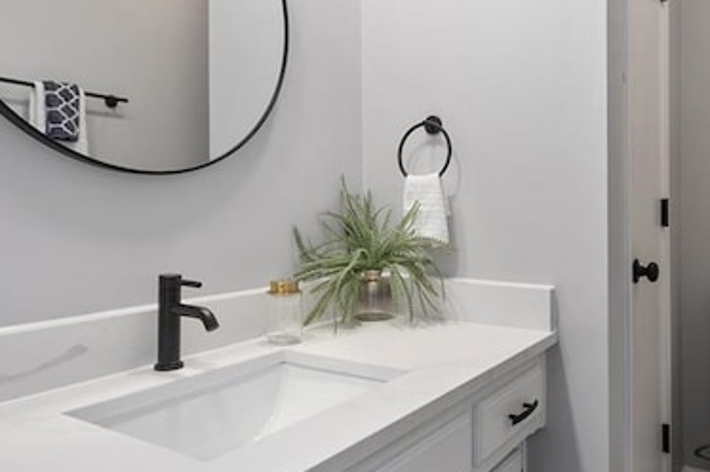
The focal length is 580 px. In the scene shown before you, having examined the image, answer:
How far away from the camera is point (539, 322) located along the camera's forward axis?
133cm

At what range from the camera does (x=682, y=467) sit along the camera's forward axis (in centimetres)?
224

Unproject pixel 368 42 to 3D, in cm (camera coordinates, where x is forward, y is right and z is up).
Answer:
(167, 5, 55)

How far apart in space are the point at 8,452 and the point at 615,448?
120 cm

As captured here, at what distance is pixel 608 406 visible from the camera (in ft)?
4.20

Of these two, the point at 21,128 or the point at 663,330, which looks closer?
the point at 21,128

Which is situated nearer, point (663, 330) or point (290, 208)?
point (290, 208)

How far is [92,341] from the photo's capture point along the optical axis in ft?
3.60

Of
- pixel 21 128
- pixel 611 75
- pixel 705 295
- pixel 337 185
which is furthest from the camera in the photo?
pixel 705 295

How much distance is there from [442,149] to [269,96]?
0.46 m

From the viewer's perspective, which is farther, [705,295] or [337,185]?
[705,295]

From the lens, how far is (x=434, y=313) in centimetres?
152

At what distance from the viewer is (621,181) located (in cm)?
136

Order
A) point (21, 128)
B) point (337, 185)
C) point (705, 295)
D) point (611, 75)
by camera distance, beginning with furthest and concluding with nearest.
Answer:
point (705, 295) → point (337, 185) → point (611, 75) → point (21, 128)

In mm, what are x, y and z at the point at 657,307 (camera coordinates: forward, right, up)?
(1812, 1007, -239)

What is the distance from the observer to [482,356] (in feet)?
3.76

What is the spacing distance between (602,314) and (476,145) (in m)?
0.52

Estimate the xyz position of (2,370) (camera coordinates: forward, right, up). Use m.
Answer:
(1.00, -0.52, -0.20)

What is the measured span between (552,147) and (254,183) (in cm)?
71

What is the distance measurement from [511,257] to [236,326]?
2.15 ft

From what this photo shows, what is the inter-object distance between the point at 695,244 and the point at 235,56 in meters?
1.90

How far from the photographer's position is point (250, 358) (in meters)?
1.21

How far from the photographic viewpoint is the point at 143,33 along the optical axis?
1.22 m
